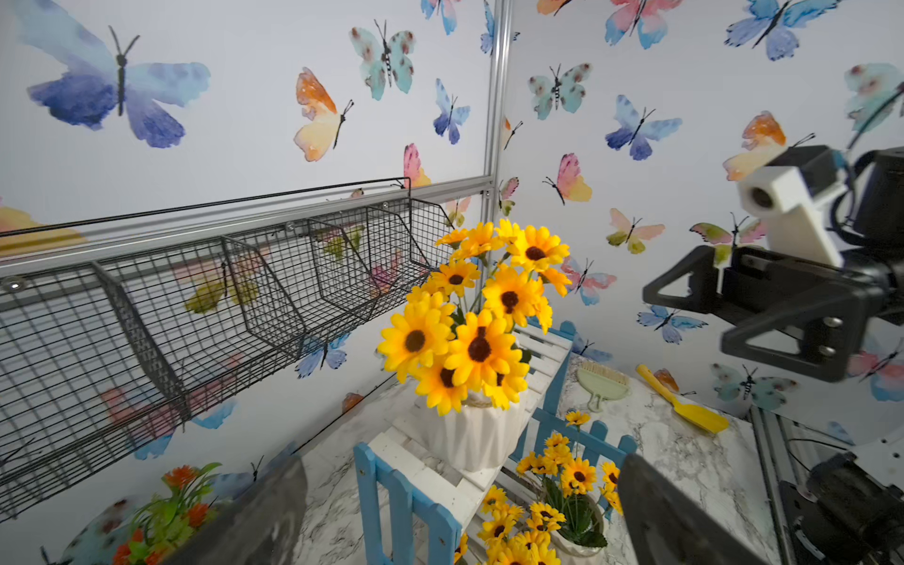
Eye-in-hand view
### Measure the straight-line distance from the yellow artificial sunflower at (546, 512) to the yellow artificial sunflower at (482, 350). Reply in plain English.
Roughly 27.7 centimetres.

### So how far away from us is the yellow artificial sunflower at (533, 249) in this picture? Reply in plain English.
Somewhere near 20.0 centimetres.

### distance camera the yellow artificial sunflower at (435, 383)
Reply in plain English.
Looks like 18.2 centimetres.

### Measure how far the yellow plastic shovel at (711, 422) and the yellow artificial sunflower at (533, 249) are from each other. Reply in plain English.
It's about 73.3 centimetres.

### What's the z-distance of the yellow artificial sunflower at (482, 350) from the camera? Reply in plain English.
Estimated at 16.7 centimetres.

